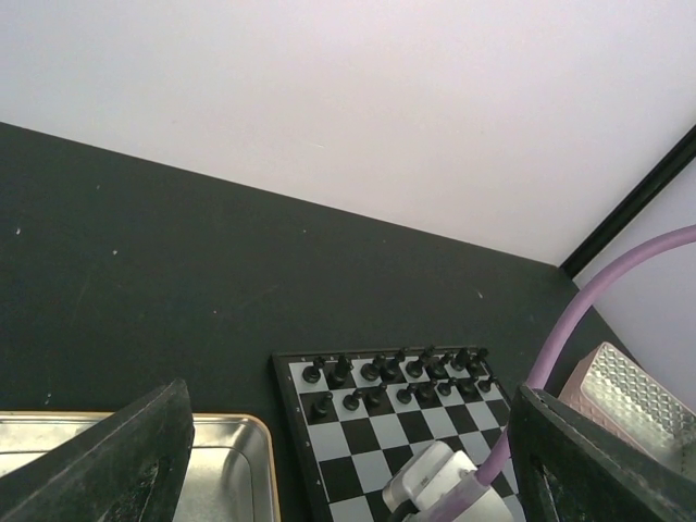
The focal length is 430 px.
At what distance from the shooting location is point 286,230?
23.32 inches

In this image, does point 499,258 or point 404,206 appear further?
point 499,258

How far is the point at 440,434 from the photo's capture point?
1.369 ft

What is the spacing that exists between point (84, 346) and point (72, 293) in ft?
0.202

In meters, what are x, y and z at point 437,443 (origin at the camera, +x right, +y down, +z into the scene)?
(0.047, 0.095, 0.225)

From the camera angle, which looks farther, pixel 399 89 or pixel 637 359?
pixel 637 359

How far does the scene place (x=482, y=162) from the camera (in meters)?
0.725

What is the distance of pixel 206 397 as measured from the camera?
1.192ft

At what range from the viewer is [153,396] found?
0.082 metres

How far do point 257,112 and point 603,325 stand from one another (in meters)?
0.712

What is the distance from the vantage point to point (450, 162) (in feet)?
2.338

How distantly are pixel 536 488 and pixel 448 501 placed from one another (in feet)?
0.421

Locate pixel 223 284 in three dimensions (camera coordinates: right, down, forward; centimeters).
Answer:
(-13.9, 2.3, 46.8)

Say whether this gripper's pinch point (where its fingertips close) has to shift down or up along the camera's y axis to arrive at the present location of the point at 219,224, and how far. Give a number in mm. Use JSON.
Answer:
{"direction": "up", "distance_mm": 83}

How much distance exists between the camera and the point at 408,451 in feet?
1.270

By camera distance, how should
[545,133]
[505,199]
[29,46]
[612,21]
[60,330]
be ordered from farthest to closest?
1. [505,199]
2. [545,133]
3. [612,21]
4. [29,46]
5. [60,330]

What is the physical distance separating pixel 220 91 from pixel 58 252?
0.291 m

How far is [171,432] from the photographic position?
0.085 meters

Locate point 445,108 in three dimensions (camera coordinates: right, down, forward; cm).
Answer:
(14.5, -23.6, 64.5)

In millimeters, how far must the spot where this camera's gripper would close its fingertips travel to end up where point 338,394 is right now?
322

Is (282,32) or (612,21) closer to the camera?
(282,32)

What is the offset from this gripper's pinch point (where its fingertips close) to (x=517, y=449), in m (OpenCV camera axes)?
(0.035, 0.007, -0.005)

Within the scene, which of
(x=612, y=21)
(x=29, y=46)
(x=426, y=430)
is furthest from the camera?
(x=612, y=21)

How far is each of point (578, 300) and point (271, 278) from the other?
37.5cm

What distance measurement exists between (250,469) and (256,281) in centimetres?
22.0

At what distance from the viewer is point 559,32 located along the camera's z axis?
59.8 cm

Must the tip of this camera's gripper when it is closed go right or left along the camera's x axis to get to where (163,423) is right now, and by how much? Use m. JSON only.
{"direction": "left", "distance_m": 0.037}
